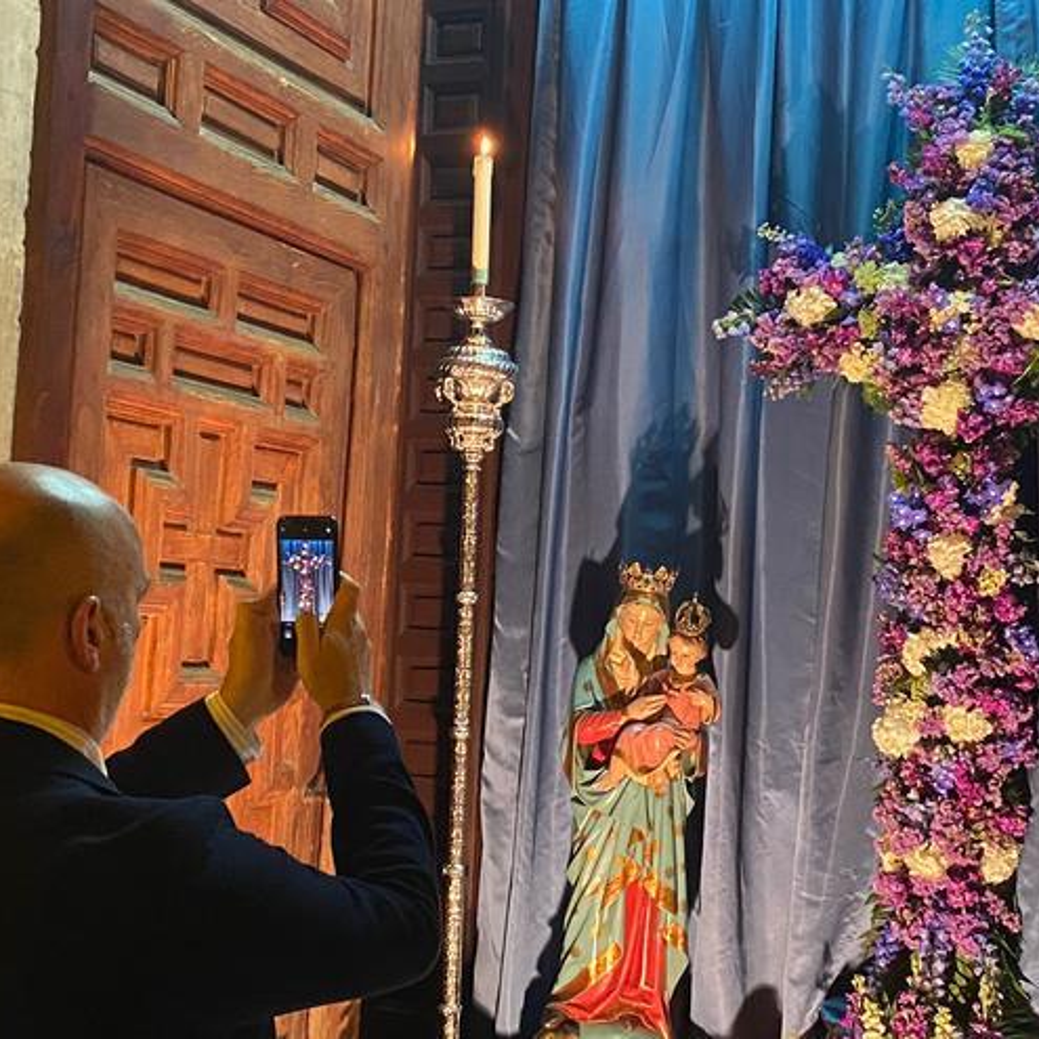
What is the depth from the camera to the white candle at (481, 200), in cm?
285.9
